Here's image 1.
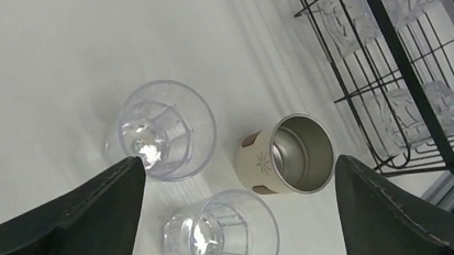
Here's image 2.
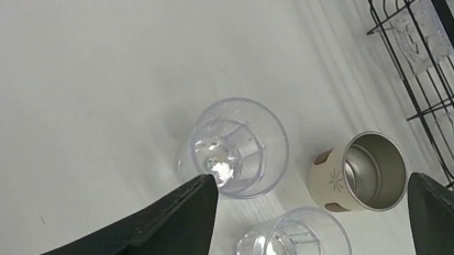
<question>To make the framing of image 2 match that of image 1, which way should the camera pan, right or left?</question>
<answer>right</answer>
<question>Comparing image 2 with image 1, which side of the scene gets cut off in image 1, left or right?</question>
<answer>left</answer>
